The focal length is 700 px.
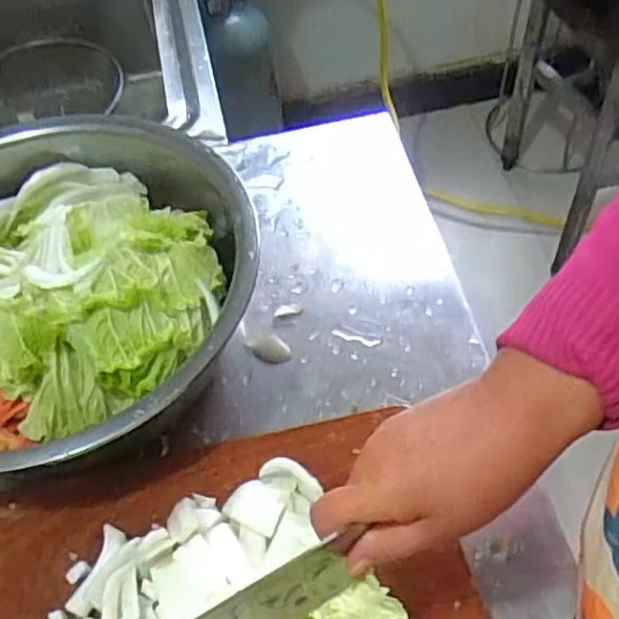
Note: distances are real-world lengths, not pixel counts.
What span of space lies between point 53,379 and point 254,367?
17.9 cm

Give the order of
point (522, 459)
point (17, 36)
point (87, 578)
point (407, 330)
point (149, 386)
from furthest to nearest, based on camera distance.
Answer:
point (17, 36) > point (407, 330) > point (149, 386) > point (87, 578) > point (522, 459)

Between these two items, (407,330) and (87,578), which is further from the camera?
(407,330)

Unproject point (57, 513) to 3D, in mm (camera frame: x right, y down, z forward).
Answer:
(-201, 164, 547)

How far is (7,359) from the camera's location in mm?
557

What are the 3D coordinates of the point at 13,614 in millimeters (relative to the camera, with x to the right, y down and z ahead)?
(-220, 227, 504)

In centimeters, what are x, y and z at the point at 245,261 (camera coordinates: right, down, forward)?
(-5.2, -3.7, 56.6)

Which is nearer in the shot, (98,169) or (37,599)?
(37,599)

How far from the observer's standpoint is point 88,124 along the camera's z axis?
0.680 metres

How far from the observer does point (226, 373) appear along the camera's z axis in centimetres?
64.1

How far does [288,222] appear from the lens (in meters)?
0.759

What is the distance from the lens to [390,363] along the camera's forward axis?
2.145ft

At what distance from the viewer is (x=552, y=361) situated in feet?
1.169

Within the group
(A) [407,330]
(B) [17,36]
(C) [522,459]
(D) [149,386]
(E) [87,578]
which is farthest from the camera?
(B) [17,36]

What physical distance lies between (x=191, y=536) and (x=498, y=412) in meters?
0.255

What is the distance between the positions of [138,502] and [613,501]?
374mm

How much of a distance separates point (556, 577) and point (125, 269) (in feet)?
1.382

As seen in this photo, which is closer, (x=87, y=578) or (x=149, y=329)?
(x=87, y=578)

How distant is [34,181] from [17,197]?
0.085 ft

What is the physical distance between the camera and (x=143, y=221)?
0.623m

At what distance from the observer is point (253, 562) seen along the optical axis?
0.485 m

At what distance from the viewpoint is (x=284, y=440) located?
579 millimetres

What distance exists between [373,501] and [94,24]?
1.042m
